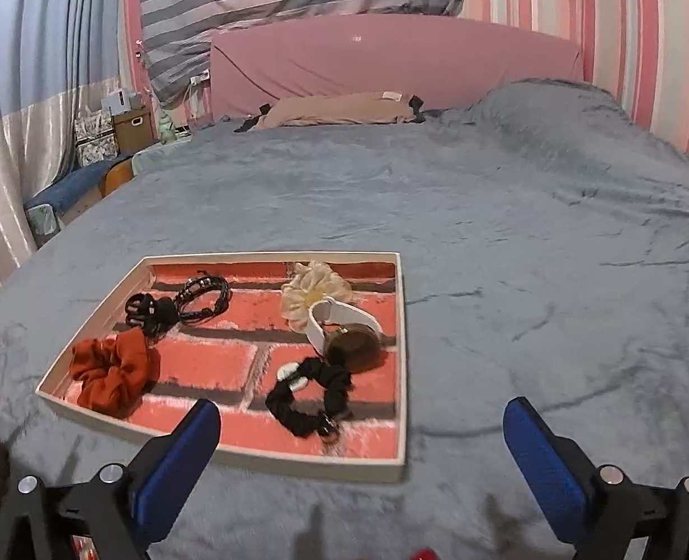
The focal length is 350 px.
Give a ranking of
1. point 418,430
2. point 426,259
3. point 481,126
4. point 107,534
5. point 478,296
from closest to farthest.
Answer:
1. point 107,534
2. point 418,430
3. point 478,296
4. point 426,259
5. point 481,126

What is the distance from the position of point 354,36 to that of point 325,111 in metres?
0.474

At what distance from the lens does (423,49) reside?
4.575 ft

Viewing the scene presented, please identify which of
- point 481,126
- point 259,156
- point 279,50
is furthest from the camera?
point 279,50

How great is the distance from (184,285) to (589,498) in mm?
403

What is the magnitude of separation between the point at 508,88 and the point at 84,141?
221.6cm

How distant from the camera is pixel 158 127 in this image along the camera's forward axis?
1804 millimetres

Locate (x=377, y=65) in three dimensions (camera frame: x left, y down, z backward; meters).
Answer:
(-0.148, -1.063, -1.464)

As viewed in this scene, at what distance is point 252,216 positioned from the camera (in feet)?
1.851

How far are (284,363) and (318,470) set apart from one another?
0.116 m

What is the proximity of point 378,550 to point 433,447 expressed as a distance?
8.4cm

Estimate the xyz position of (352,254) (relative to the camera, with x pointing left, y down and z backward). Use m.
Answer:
(-0.009, -0.028, -0.379)

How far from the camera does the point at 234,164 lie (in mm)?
872

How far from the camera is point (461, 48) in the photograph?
1358mm

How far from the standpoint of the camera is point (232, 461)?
19.6cm

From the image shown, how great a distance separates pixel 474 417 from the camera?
232 mm

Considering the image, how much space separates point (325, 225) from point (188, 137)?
62.66 inches

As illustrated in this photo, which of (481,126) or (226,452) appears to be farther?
(481,126)

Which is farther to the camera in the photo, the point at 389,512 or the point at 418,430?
the point at 418,430

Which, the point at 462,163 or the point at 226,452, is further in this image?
the point at 462,163

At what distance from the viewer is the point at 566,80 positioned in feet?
3.933

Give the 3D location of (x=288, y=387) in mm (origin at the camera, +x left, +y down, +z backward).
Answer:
(44, 82, -255)

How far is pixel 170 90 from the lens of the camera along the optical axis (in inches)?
64.94
